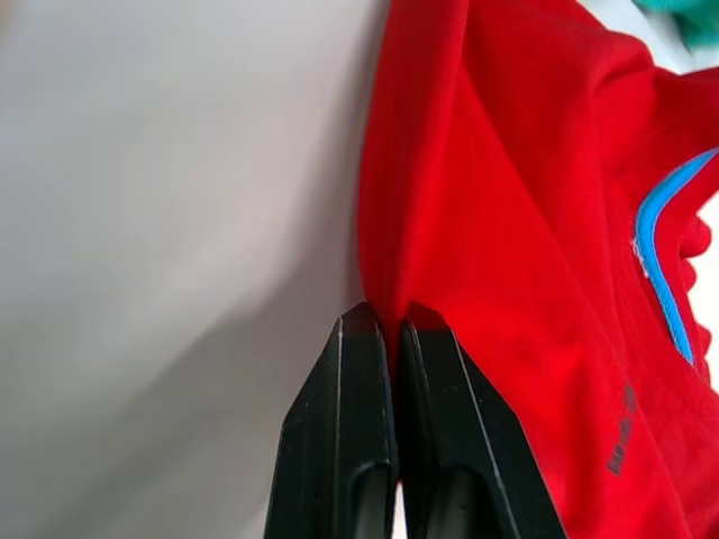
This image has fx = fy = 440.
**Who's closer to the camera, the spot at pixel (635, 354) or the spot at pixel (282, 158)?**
spot at pixel (282, 158)

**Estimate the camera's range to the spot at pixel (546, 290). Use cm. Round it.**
13

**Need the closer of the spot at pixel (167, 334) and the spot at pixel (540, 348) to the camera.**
spot at pixel (167, 334)

